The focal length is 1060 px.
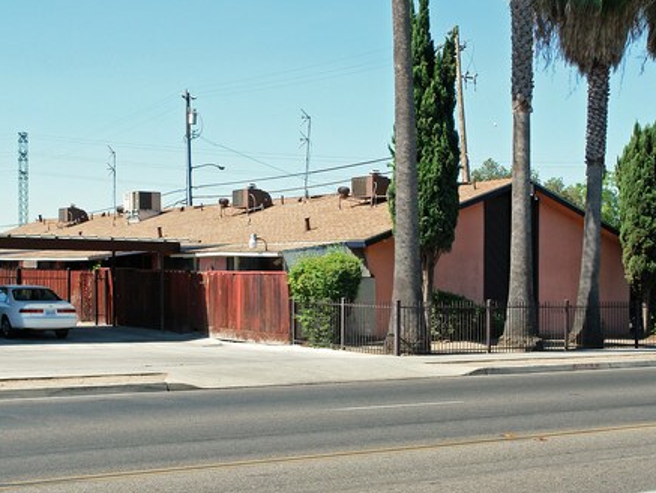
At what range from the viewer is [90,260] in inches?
1690

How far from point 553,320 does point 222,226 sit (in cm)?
1351

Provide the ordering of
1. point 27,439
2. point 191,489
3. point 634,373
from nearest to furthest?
point 191,489 → point 27,439 → point 634,373

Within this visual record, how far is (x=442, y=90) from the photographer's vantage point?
28.5m

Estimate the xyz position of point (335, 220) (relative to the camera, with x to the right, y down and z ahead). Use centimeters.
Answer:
(25, -87, 3522)

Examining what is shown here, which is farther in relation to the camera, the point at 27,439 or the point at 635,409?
the point at 635,409

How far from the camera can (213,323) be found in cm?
3144

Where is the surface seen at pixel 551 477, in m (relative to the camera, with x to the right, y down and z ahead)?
(2.08, 2.14, 9.88)

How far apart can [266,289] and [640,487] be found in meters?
20.3

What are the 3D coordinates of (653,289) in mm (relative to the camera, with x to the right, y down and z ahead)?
(10740, 1411, 35100)

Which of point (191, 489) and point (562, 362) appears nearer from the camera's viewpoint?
point (191, 489)

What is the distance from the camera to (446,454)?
11131 millimetres

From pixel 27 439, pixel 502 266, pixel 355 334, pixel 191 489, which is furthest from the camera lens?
pixel 502 266

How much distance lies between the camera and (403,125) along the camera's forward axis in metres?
25.5

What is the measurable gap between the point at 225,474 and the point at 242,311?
2023 centimetres

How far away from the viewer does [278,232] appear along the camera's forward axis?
3623 centimetres

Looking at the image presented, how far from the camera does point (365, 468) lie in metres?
10.3

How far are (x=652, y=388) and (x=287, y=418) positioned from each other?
25.6 ft

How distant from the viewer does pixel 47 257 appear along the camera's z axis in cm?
4530

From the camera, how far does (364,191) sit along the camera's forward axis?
122 ft

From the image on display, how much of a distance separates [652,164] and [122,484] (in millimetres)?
28310

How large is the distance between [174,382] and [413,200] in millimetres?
8933

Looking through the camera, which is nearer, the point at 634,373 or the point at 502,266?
the point at 634,373
